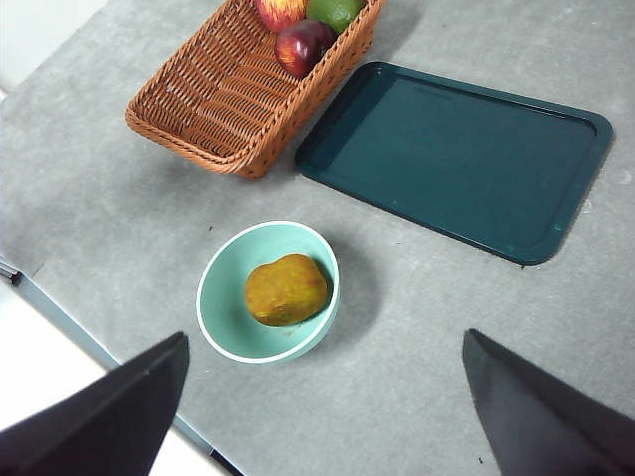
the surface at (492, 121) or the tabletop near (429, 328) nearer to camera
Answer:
The tabletop near (429, 328).
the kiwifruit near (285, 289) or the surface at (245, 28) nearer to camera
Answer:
The kiwifruit near (285, 289).
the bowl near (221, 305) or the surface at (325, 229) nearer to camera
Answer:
The bowl near (221, 305).
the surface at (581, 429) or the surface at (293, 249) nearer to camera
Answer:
The surface at (581, 429).
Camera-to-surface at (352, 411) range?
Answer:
349 millimetres.
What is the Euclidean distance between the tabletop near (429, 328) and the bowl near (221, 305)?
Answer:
171 millimetres.
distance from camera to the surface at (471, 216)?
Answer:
392 millimetres.
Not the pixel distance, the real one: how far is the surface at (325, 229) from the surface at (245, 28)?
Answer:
299 millimetres.
